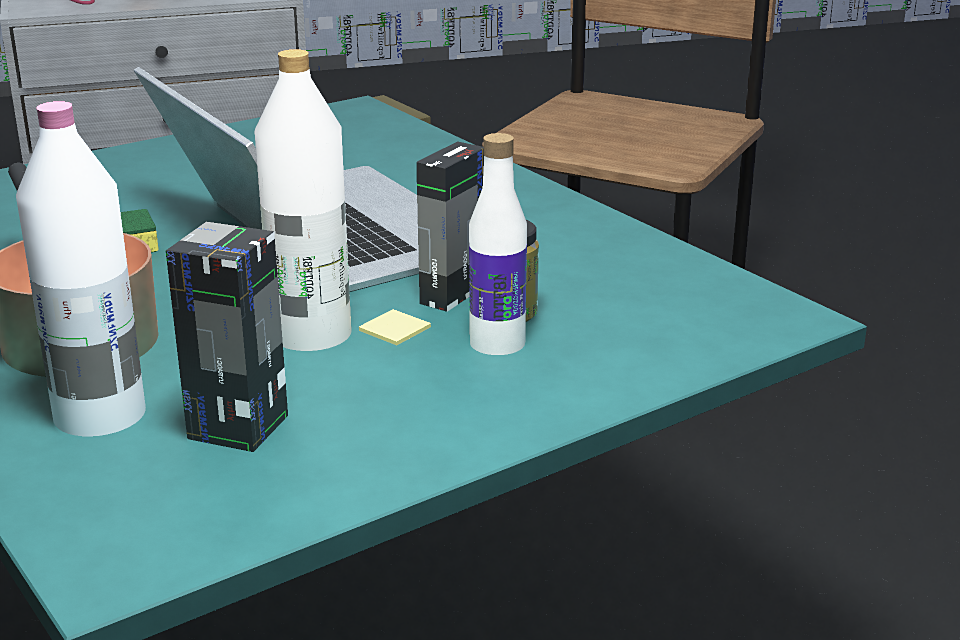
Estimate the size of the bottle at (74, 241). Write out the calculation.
True size ~ 31.7 cm
Edges: (51, 102), (106, 434)
Size in pixels = sqrt((106 - 51)**2 + (434 - 102)**2) = 337 px
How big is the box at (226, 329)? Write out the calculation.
True size ~ 21.0 cm
Edges: (218, 223), (236, 448)
Size in pixels = sqrt((236 - 218)**2 + (448 - 223)**2) = 226 px
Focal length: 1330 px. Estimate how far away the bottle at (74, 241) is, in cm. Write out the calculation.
Depth = focal length * true size / size in pixels = 1330 * 31.7 / 337 = 125.1 cm
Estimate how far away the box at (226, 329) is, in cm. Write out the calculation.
Depth = focal length * true size / size in pixels = 1330 * 21.0 / 226 = 123.6 cm
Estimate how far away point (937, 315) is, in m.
2.889
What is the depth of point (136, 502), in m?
1.170
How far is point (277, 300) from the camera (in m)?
1.243
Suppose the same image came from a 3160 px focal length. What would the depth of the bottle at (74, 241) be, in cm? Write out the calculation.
Depth = focal length * true size / size in pixels = 3160 * 31.7 / 337 = 297.2 cm
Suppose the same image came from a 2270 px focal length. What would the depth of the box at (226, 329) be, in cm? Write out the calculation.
Depth = focal length * true size / size in pixels = 2270 * 21.0 / 226 = 210.9 cm
